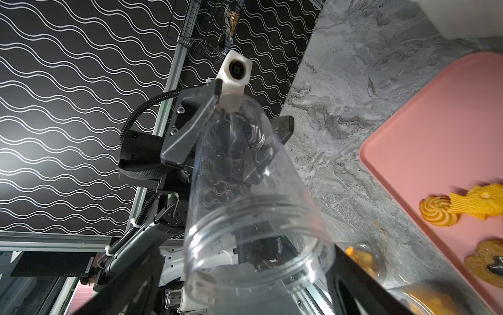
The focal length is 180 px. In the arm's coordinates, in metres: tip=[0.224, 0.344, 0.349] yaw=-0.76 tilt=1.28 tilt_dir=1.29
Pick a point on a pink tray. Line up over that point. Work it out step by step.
Pink tray: pixel (433, 151)
Going straight down, the gripper lands at: (445, 267)
Error right in the picture: about 0.054 m (measured parallel to the ground, though from here the point appears left of the landing spot)
Error up in the picture: about 0.149 m
Picture right, in the arm's axes = (cos(yaw), sin(yaw)) = (cos(-0.76), sin(-0.76)) = (0.725, -0.689)
Picture up, in the arm's axes = (-sin(yaw), cos(yaw)) = (0.689, 0.725)
Move = error right * picture right + error up * picture up = 0.054 * (0.725, -0.689) + 0.149 * (0.689, 0.725) = (0.142, 0.071) m
Target = tip + move = (0.224, 0.344) + (0.142, 0.071) = (0.366, 0.415) m
Length of the move = sqrt(0.142^2 + 0.071^2) = 0.159 m
Lined up before the move (within 0.02 m)? 0.159 >= 0.02, so no
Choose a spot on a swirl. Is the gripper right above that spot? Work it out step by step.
Swirl: pixel (433, 207)
Going straight down, the gripper lands at: (445, 267)
Error right in the picture: about 0.023 m (measured parallel to the ground, though from here the point appears left of the landing spot)
Error up in the picture: about 0.070 m
Picture right, in the arm's axes = (cos(yaw), sin(yaw)) = (cos(-0.76), sin(-0.76)) = (0.725, -0.689)
Picture up, in the arm's axes = (-sin(yaw), cos(yaw)) = (0.689, 0.725)
Move = error right * picture right + error up * picture up = 0.023 * (0.725, -0.689) + 0.070 * (0.689, 0.725) = (0.065, 0.035) m
Target = tip + move = (0.224, 0.344) + (0.065, 0.035) = (0.289, 0.379) m
Length of the move = sqrt(0.065^2 + 0.035^2) = 0.074 m
Lined up (within 0.02 m)? 0.074 >= 0.02, so no
